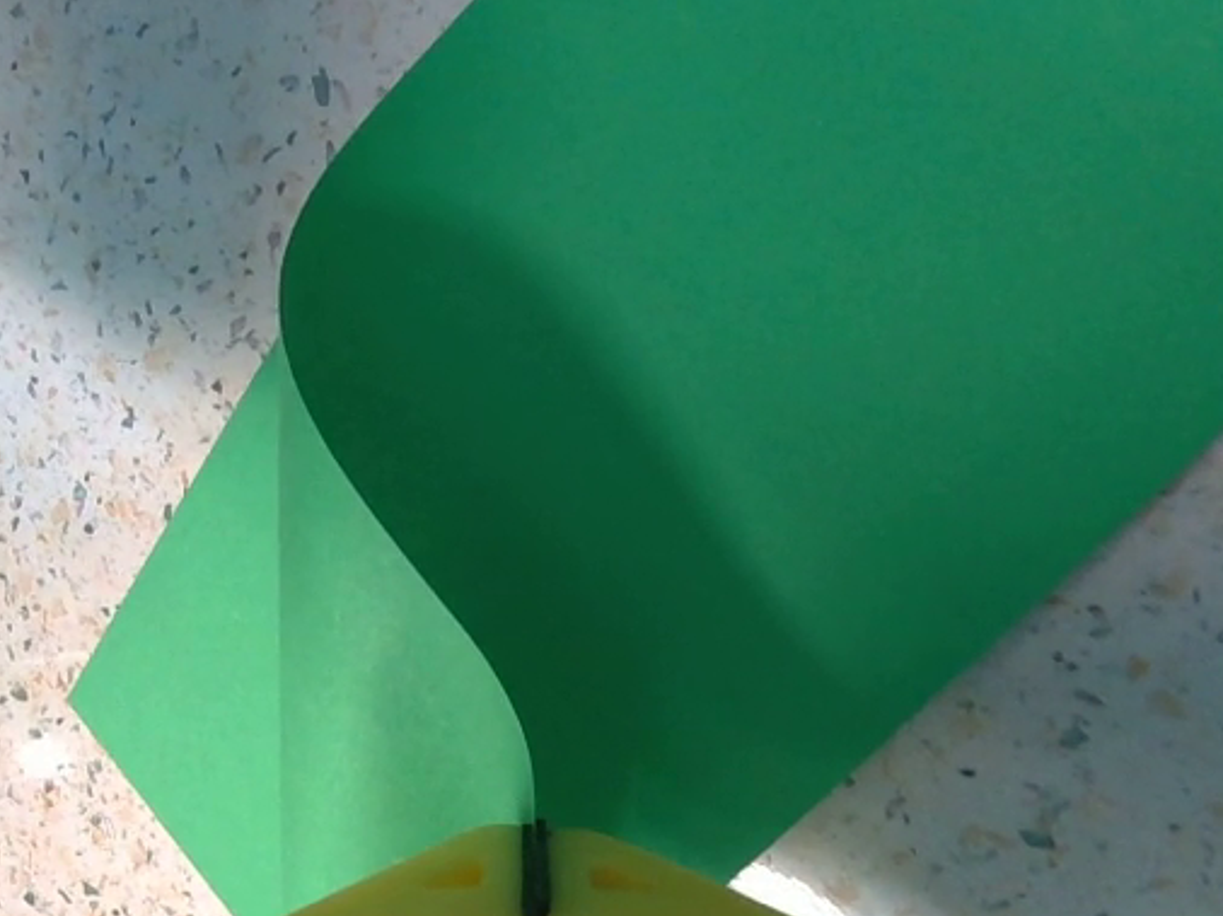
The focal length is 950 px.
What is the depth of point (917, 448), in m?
0.099
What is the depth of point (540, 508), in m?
0.118
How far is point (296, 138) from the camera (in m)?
0.134
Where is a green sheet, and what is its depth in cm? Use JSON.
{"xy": [767, 298], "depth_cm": 10.4}
